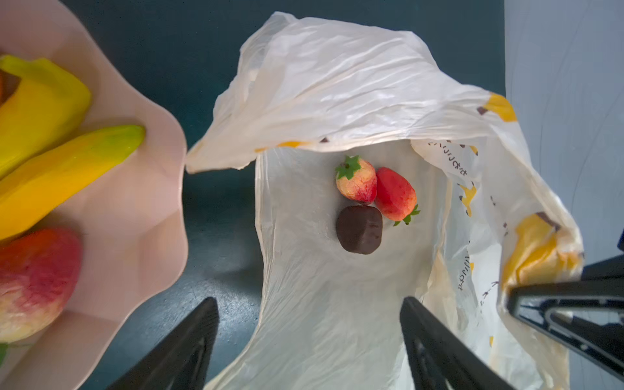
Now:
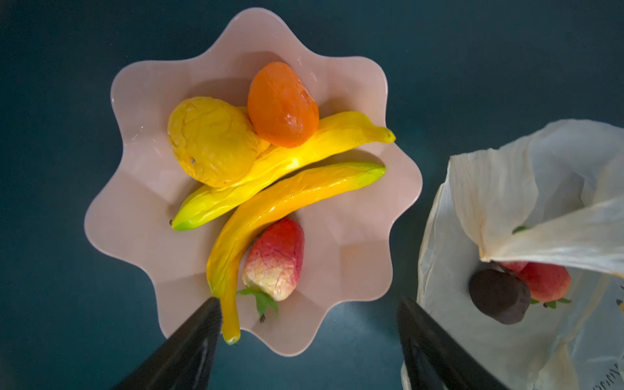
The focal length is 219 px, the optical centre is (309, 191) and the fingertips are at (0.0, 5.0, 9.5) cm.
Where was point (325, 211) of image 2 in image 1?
[110, 202]
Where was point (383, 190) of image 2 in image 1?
[157, 154]
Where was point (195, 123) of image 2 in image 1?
out of view
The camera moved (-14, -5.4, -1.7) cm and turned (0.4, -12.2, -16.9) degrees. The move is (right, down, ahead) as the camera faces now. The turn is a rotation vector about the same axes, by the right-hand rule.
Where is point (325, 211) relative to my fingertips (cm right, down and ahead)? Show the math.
In image 1: (110, 202)
Lens distortion: small
Corrected for the turn = (110, 202) rotated by (-0.4, 12.2, 16.9) degrees = (186, 158)
Shift in x = 186 - 325 = -139 px
Pixels from centre = 186 - 309 = -123 px
Depth = (focal length * move right - pixels from centre * move ahead) / shift = (219 * (-14) - (-123) * (-1.7)) / (-139) = (-3066 - 209.1) / (-139) = -3275.1 / (-139) = 23.6 cm
Right of the camera = (x - centre x) * depth / focal length = (325 - 309) * 23.6 / 219 = 1.7 cm
Down from the camera = (y - centre y) * depth / focal length = (211 - 191) * 23.6 / 219 = 2.2 cm
From the fingertips = (right, down, depth) - fingertips = (1.7, 2.2, 23.6) - (0.0, 5.0, 9.5) = (1.7, -2.8, 14.1) cm
Between the fingers? no
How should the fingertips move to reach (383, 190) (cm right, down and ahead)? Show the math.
In image 1: (157, 154)
Lens distortion: small
Corrected for the turn = (157, 154) rotated by (-0.4, 12.2, 16.9) degrees = (232, 128)
Shift in x = 232 - 383 = -151 px
Pixels from centre = 232 - 309 = -77 px
Depth = (focal length * move right - pixels from centre * move ahead) / shift = (219 * (-14) - (-77) * (-1.7)) / (-151) = (-3066 - 130.9) / (-151) = -3196.9 / (-151) = 21.2 cm
Right of the camera = (x - centre x) * depth / focal length = (383 - 309) * 21.2 / 219 = 7.2 cm
Down from the camera = (y - centre y) * depth / focal length = (190 - 191) * 21.2 / 219 = -0.1 cm
From the fingertips = (right, down, depth) - fingertips = (7.2, -0.1, 21.2) - (0.0, 5.0, 9.5) = (7.2, -5.1, 11.7) cm
Between the fingers? no
